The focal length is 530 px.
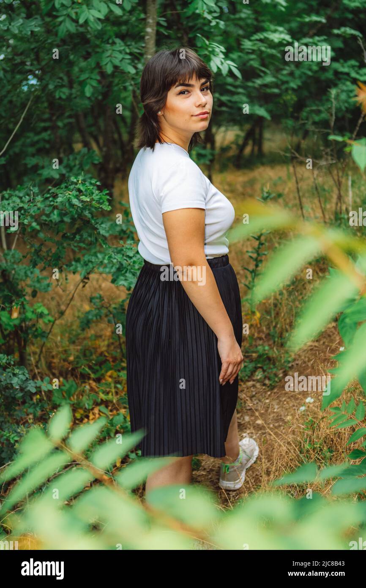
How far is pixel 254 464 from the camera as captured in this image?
2734 millimetres

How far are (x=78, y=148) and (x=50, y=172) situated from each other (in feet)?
20.6

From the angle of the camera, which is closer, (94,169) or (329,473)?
(329,473)

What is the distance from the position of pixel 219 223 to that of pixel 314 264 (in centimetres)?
230

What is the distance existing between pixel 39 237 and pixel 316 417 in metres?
1.77

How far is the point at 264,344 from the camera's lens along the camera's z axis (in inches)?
147

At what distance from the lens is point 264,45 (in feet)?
15.8

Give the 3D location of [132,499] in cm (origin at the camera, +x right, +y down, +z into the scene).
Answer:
(-6, 27, 68)

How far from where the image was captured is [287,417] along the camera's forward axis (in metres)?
2.93

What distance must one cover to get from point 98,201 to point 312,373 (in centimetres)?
161

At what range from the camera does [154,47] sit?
10.5 feet

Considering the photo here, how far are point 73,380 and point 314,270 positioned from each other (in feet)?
6.29

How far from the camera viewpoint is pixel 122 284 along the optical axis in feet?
9.02

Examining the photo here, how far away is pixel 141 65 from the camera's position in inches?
136

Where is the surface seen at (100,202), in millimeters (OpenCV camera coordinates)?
(-435, -482, 2783)

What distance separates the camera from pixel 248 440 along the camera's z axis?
8.93ft

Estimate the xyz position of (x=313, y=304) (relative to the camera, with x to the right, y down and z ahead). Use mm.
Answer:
(143, 11, 579)

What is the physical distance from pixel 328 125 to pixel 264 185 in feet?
10.6

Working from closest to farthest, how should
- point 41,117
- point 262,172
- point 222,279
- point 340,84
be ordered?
point 222,279, point 41,117, point 340,84, point 262,172

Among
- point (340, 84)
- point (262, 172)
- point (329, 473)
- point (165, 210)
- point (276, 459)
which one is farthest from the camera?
point (262, 172)

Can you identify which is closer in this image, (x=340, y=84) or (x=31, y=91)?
(x=31, y=91)

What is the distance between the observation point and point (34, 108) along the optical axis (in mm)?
4078
